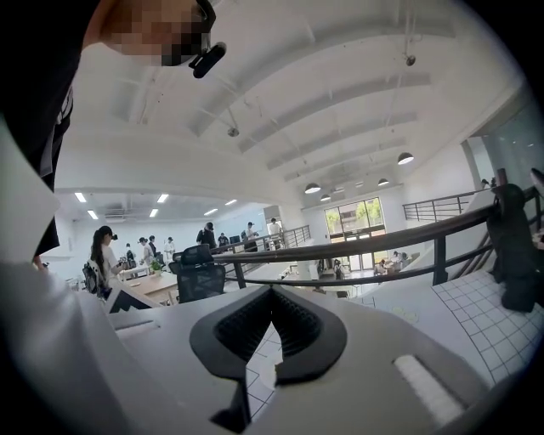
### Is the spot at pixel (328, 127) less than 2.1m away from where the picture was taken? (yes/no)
no

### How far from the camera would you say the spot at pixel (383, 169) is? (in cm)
around 476.6cm

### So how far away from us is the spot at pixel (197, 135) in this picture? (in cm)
around 229.3cm

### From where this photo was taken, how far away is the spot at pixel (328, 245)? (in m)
around 0.682m

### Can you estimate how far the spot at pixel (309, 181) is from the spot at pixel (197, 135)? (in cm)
around 529.6cm

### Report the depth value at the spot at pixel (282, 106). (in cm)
around 230.4cm

